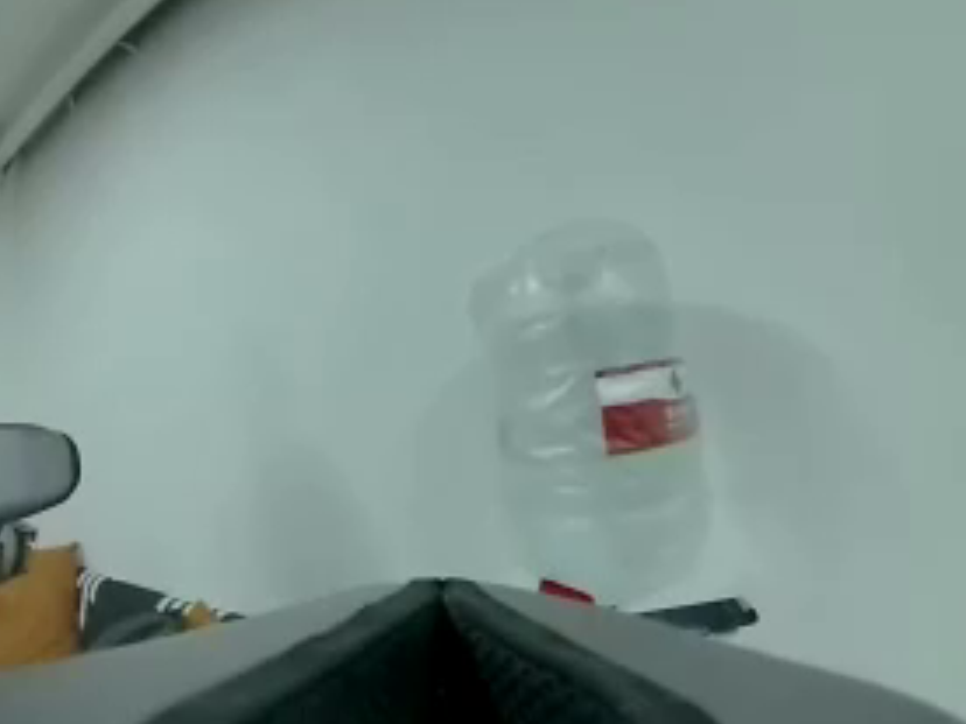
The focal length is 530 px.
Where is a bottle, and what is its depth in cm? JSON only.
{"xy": [610, 417], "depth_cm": 57.4}
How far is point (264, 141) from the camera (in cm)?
133.3
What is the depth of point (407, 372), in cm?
104.3
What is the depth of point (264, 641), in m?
0.080
